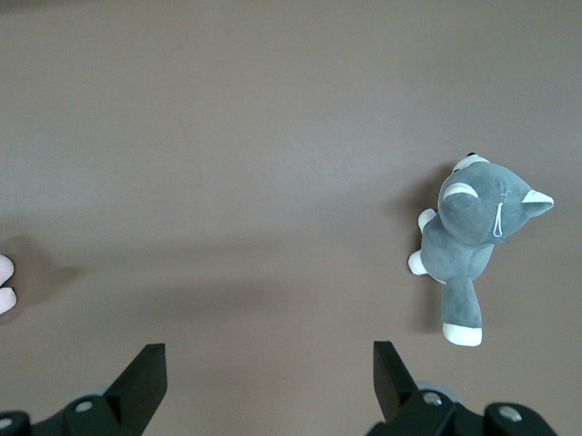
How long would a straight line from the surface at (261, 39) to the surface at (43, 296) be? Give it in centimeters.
57.3 centimeters.
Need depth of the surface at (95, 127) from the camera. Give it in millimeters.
583 millimeters.
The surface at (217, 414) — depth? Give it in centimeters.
62.1 centimeters.
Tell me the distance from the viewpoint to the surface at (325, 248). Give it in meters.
0.603 meters.
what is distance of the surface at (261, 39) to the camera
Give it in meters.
0.577 meters.
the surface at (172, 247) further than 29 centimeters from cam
Yes.
